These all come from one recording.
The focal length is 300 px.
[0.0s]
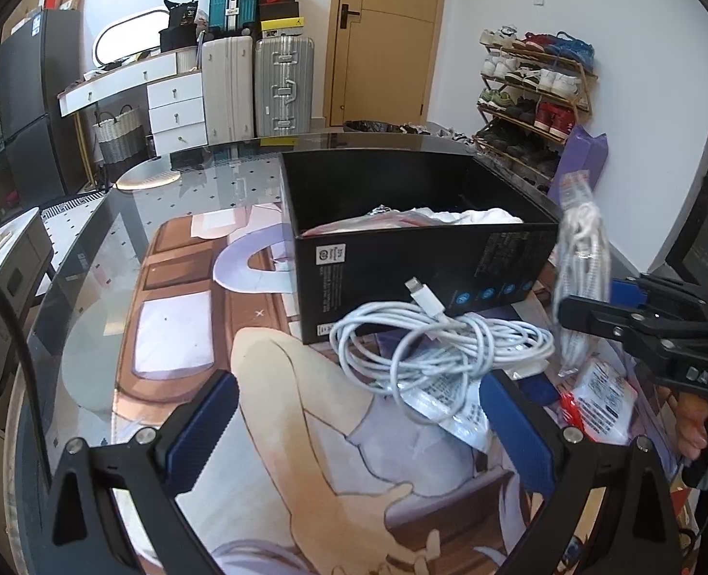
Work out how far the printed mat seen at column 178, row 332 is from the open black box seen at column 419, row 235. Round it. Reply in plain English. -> Straight-line distance, the printed mat seen at column 178, row 332 to the open black box seen at column 419, row 235: 0.16 m.
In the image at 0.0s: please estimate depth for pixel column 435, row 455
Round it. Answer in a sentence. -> The distance between the camera and pixel column 435, row 455 comes out to 0.13 m.
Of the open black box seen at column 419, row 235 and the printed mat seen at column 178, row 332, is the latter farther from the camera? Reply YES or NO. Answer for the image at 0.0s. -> YES
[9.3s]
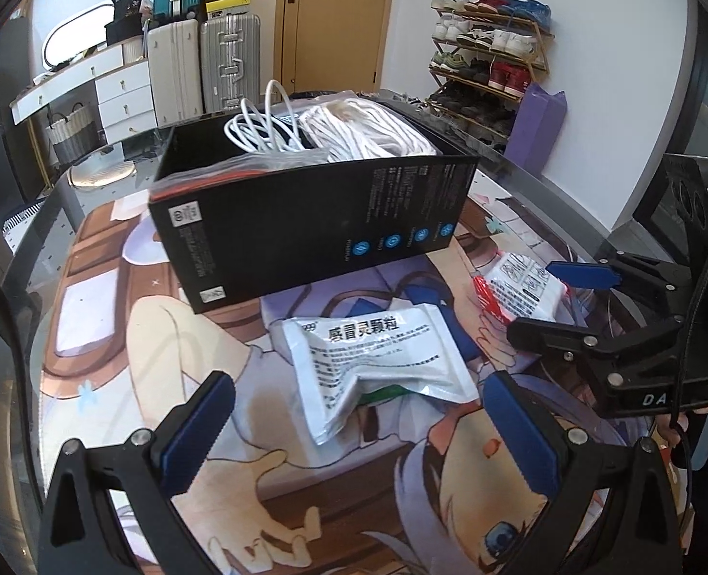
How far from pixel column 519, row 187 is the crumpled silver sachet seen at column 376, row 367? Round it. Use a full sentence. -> The actual distance between the crumpled silver sachet seen at column 376, row 367 and pixel column 519, row 187 is close to 0.36 m.
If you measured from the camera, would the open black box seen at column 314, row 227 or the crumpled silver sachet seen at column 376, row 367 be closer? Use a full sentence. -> Of the crumpled silver sachet seen at column 376, row 367 and the open black box seen at column 314, row 227, the one nearer the lens is the crumpled silver sachet.
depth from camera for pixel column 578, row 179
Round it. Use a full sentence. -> The photo places pixel column 578, row 179 at a depth of 1.11 m.
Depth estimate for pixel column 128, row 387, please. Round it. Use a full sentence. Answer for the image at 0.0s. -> The z-distance from the camera to pixel column 128, row 387 is 0.13 m.
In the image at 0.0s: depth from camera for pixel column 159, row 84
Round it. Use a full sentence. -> The distance between the lens and pixel column 159, row 84 is 1.11 m.
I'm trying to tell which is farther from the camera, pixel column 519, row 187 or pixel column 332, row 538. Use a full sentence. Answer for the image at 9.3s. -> Measured from the camera, the farther of pixel column 519, row 187 and pixel column 332, row 538 is pixel column 519, row 187.
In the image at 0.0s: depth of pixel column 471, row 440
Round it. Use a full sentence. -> Along the camera's viewing axis, pixel column 471, row 440 is 0.12 m out.
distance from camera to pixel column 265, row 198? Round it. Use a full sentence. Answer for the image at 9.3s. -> The distance between the lens and pixel column 265, row 198 is 0.12 m.
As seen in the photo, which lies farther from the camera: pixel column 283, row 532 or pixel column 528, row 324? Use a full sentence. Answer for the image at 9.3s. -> Comparing pixel column 528, row 324 and pixel column 283, row 532, the more distant object is pixel column 528, row 324.
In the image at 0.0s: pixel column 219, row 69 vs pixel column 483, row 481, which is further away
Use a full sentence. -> Of pixel column 219, row 69 and pixel column 483, row 481, the one with the larger depth is pixel column 219, row 69.
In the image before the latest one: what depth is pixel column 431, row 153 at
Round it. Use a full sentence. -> In camera coordinates, pixel column 431, row 153 has a depth of 0.23 m.
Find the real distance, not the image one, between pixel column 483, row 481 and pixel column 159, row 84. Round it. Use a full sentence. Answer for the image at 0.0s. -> The real-world distance between pixel column 483, row 481 and pixel column 159, row 84 is approximately 1.99 m.
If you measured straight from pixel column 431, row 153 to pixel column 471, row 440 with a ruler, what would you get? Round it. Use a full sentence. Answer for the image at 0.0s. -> The estimated distance from pixel column 471, row 440 to pixel column 431, row 153 is 0.22 m.
